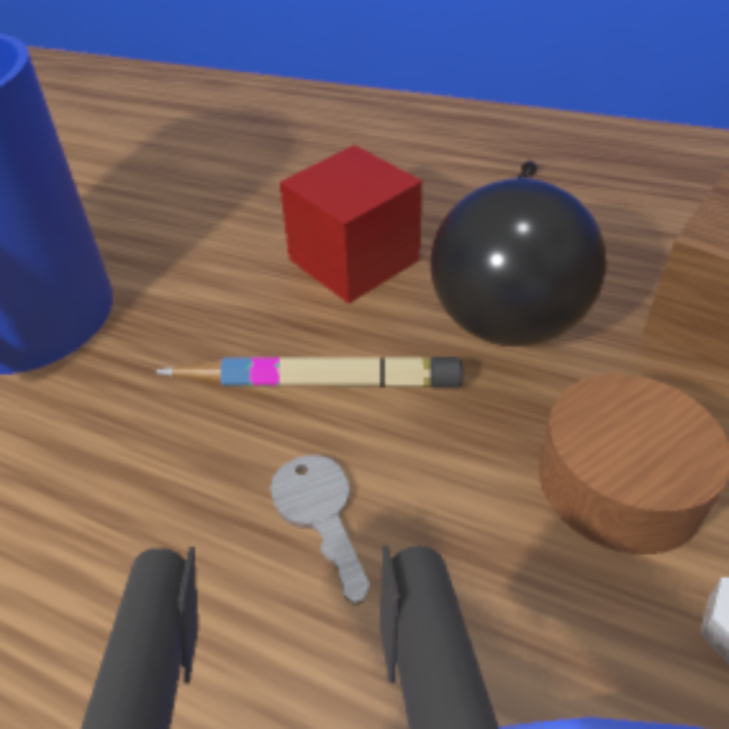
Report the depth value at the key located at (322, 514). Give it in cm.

~20.6 centimetres

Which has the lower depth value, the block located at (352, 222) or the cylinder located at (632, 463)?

the cylinder

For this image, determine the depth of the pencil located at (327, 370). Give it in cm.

~23.6 centimetres

